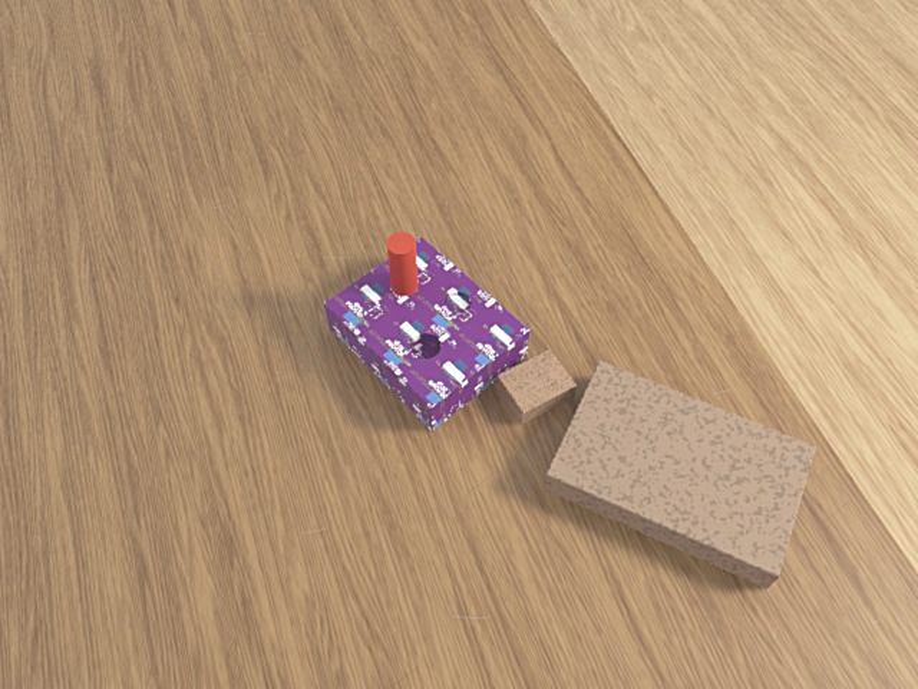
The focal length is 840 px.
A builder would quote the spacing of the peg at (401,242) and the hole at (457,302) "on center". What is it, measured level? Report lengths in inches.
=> 1.8 inches
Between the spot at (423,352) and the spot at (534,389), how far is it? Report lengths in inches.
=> 3.6 inches
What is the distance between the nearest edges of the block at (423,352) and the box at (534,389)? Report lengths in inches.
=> 0.2 inches
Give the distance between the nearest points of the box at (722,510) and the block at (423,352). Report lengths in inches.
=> 2.3 inches
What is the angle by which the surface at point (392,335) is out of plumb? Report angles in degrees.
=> 90°
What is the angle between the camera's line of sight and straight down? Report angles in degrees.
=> 33°
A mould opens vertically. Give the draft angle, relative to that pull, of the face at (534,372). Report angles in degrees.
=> 90°
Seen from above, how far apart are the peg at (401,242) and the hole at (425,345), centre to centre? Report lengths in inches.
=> 2.4 inches
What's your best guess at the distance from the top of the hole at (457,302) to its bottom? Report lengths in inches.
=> 0.2 inches
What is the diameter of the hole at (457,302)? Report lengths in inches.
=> 0.8 inches
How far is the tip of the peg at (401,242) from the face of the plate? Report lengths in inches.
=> 2.1 inches
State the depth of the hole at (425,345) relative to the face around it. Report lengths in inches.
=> 0.5 inches
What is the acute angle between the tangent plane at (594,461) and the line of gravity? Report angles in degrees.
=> 90°
